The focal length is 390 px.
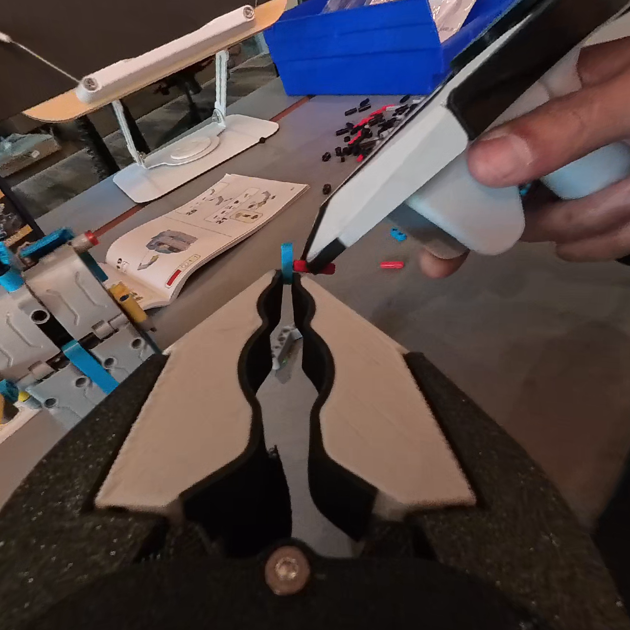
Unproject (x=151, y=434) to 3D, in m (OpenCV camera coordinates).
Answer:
(-0.031, 0.023, 0.072)

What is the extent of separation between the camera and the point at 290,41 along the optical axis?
561mm

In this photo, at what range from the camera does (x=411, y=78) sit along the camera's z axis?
492mm

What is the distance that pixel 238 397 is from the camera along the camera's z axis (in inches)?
3.22

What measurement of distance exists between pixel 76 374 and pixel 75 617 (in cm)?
16.6

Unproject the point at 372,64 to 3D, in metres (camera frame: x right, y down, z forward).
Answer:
(0.071, -0.321, 0.511)

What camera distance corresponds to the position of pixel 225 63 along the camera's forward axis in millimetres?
486

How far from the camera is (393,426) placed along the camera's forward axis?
7.7 centimetres

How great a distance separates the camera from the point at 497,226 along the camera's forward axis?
14.7 centimetres

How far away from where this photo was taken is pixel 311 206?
378mm

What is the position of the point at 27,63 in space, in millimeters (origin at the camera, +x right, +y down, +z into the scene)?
(-276, -240, 360)

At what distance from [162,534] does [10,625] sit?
0.02 meters

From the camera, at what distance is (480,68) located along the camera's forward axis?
0.12m

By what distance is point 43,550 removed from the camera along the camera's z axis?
5.5 centimetres
